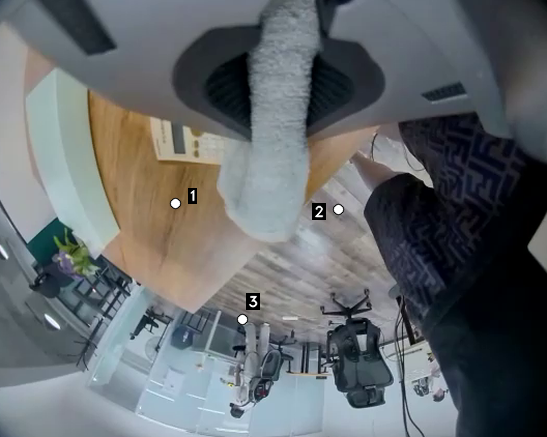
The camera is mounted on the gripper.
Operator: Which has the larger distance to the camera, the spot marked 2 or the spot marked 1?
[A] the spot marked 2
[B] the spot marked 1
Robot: A
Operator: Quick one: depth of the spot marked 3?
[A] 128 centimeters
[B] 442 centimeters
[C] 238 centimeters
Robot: C
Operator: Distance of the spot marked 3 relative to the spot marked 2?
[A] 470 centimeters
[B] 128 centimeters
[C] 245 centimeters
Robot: C
